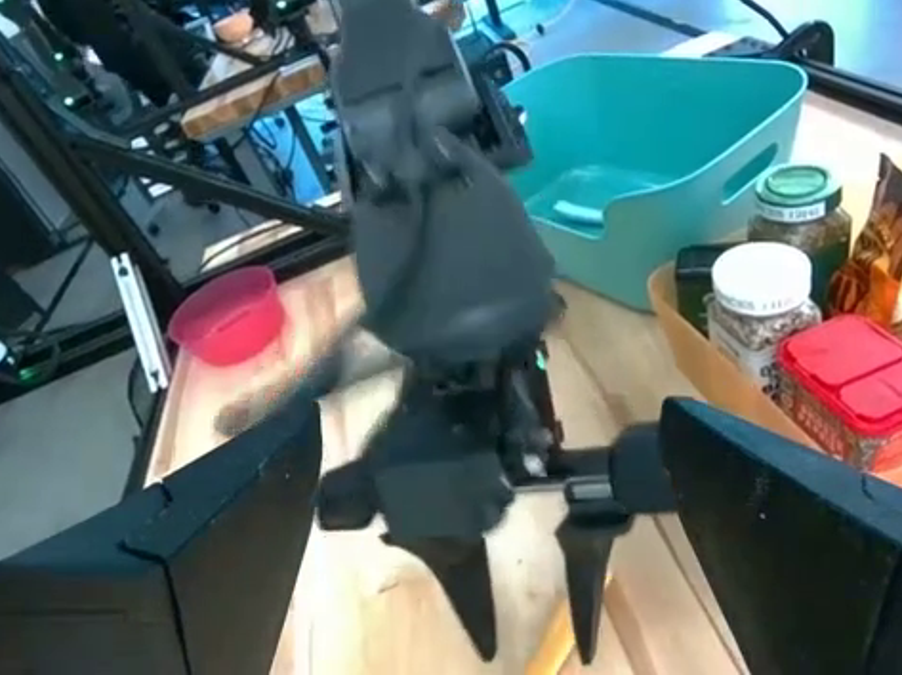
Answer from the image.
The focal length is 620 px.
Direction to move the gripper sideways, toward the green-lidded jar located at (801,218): right.
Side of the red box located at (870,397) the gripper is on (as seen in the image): left
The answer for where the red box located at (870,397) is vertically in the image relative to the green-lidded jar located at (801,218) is down.
